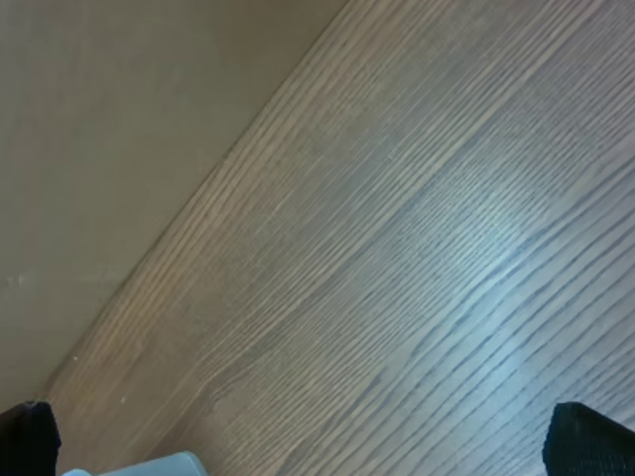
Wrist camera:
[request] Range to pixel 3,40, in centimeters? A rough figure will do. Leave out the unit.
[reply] 29
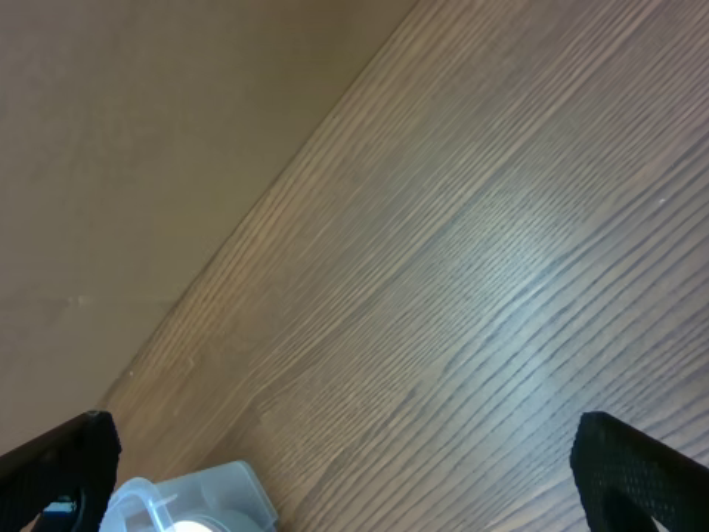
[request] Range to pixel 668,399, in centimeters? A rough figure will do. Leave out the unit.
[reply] 34
